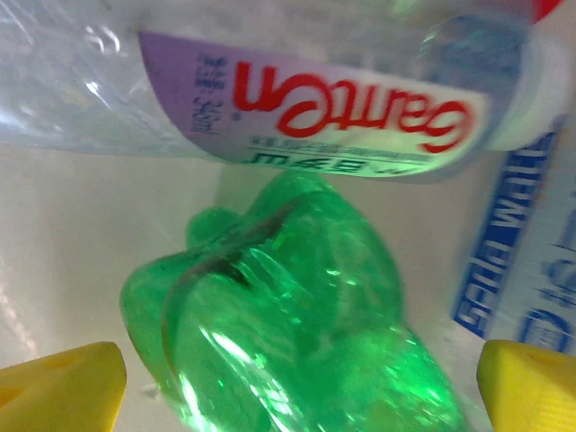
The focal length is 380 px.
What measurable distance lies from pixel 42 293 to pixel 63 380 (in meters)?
0.040

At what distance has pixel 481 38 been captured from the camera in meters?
0.073

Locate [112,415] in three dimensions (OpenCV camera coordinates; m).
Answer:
(-0.042, 0.047, 0.089)

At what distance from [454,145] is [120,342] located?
104mm

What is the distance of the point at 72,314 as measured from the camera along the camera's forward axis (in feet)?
0.349

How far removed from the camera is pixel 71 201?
0.100m

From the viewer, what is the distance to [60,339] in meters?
0.107

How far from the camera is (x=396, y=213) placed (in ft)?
0.432

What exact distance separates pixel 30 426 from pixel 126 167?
0.062m

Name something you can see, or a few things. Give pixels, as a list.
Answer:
- crushed green bottle (275, 317)

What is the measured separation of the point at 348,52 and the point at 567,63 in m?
0.064

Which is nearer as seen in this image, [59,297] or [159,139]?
[159,139]

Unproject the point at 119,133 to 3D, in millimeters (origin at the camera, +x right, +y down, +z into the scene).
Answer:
(-29, -14, 65)

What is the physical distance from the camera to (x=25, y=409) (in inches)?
2.48

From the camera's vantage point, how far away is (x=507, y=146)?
101 mm

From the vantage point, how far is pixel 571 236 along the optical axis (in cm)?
10.4

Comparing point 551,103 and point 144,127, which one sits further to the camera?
point 551,103

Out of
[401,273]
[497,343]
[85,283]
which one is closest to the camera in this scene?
[497,343]
